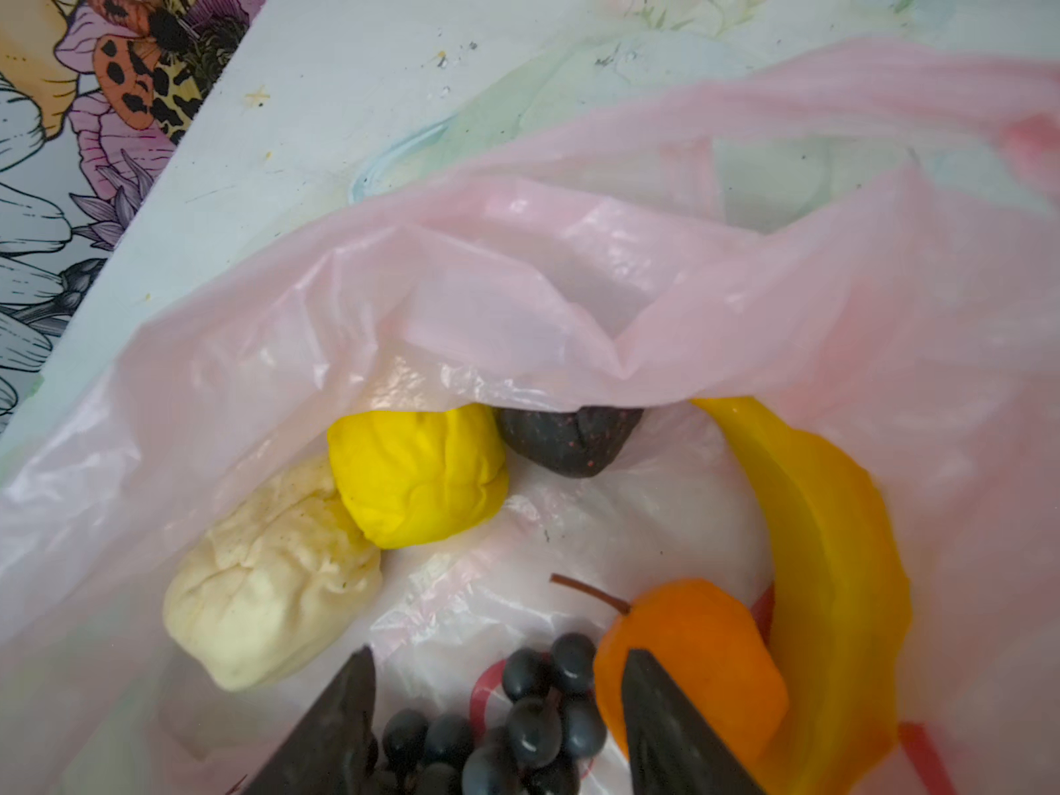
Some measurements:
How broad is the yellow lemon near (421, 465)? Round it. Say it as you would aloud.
six centimetres
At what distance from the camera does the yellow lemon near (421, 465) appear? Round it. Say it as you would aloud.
fifteen centimetres
